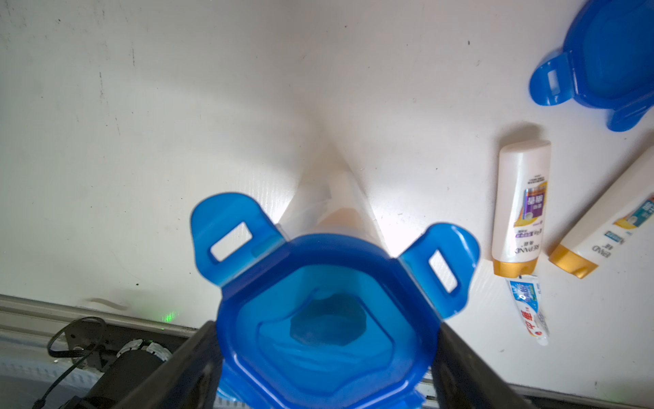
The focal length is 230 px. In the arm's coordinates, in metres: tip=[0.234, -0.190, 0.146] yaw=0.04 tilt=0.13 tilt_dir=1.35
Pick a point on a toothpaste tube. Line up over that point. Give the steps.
Toothpaste tube: pixel (523, 286)
Going straight down, the gripper lands at: (321, 208)
Gap right in the image ≈ 0.210 m
Gap up in the image ≈ -0.077 m
Image right, in the arm's axes = (cos(yaw), sin(yaw)) = (cos(0.04), sin(0.04)) = (0.999, 0.040)
Image up, in the arm's axes = (-sin(yaw), cos(yaw)) = (-0.040, 0.999)
Move = gap right × image right + gap up × image up = 0.210 × (0.999, 0.040) + (-0.077) × (-0.040, 0.999) = (0.213, -0.069) m
Target = tip + move = (0.234, -0.190) + (0.213, -0.069) = (0.447, -0.259) m
Length of the move = √(0.213² + (-0.069)²) = 0.224 m
Lined up already (within 0.02 m)? 0.224 ≥ 0.02, so no
